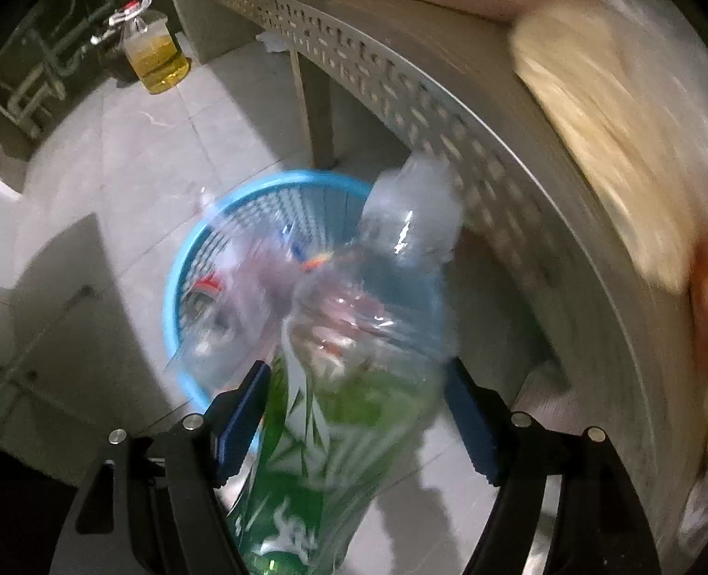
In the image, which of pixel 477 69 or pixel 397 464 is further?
pixel 397 464

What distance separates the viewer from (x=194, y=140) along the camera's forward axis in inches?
20.24

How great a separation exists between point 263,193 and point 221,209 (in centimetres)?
4.2

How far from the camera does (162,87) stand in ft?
1.802

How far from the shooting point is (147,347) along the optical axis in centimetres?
42.1

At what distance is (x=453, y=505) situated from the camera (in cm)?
36.9

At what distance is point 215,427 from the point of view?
70 millimetres

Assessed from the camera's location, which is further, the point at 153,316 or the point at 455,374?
the point at 153,316

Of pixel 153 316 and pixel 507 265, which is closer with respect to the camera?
pixel 507 265

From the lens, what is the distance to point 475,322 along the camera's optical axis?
0.437 m

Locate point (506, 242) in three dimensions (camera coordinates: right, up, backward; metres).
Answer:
(0.071, 0.021, -0.121)

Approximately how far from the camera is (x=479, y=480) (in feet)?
1.240

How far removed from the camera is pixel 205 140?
1.686 feet

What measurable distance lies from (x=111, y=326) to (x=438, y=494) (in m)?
0.691

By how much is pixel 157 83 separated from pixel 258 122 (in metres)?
0.451

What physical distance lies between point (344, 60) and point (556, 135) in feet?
0.422

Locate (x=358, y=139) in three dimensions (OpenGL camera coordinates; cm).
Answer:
(0.8, 28.2, -49.8)
